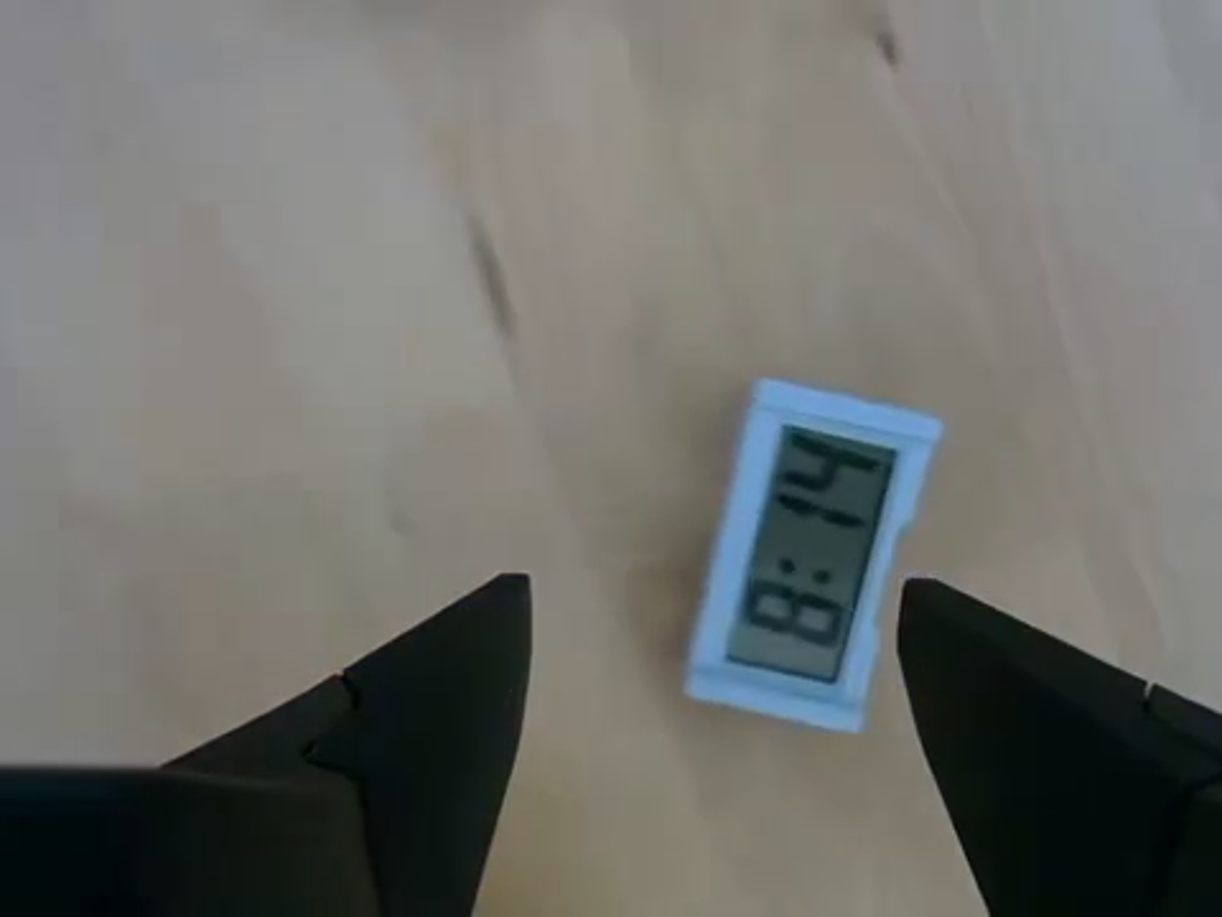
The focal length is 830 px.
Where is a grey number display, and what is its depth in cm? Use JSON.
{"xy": [813, 554], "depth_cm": 16.6}
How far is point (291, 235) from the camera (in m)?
0.18
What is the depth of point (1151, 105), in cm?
17.1
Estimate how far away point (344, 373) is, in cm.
17.9
